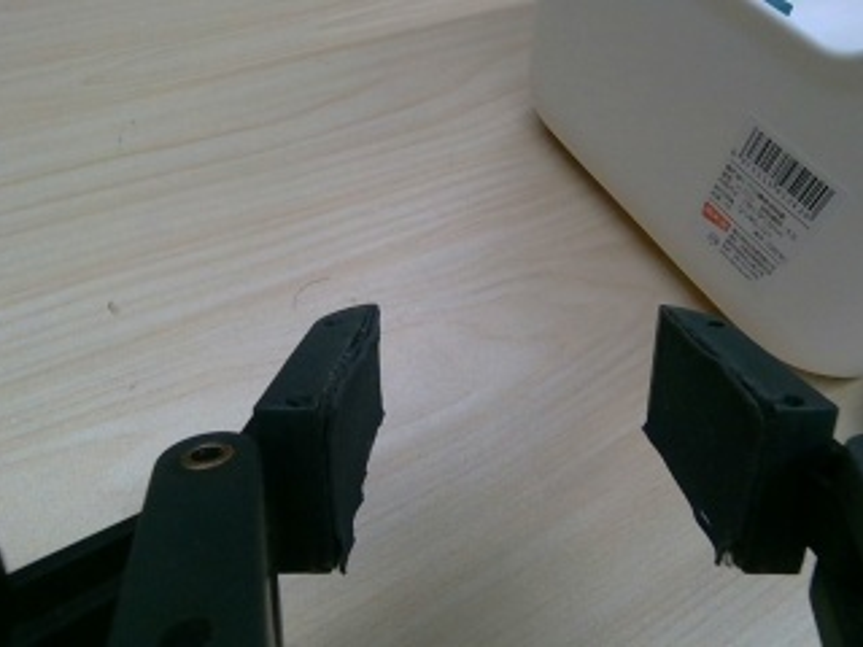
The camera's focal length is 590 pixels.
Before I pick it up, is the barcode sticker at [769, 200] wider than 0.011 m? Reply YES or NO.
YES
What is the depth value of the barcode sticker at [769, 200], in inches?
5.6 in
